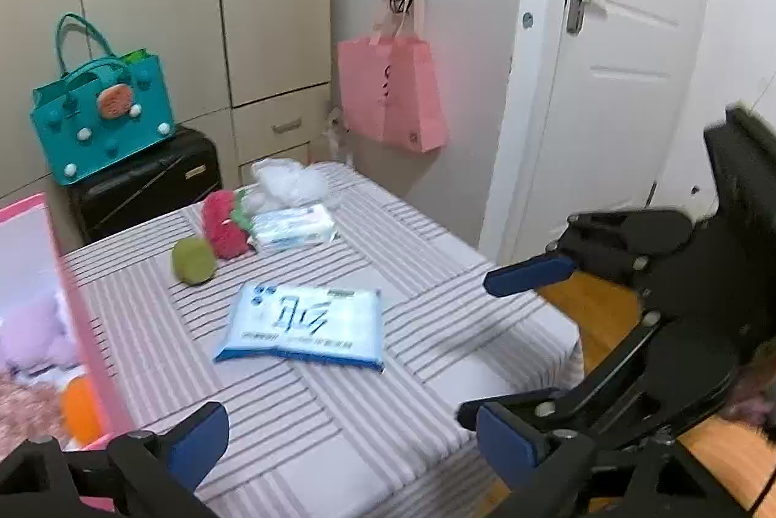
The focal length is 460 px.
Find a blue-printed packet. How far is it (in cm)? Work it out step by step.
Location: (310, 323)
Edges: (227, 321), (382, 331)
Span in pixels = sqrt((382 - 227)^2 + (331 - 321)^2) = 155 px
True span: about 12.1 cm
Distance from the camera = focal length * true span / span in pixels = 460 * 12.1 / 155 = 35.9 cm
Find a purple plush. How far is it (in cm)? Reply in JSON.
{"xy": [31, 337], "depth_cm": 31.1}
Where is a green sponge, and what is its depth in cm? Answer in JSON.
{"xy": [195, 262], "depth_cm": 39.4}
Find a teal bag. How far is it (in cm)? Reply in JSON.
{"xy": [106, 110], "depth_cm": 76.2}
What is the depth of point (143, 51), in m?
0.874
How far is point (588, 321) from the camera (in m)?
1.282
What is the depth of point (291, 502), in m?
0.261
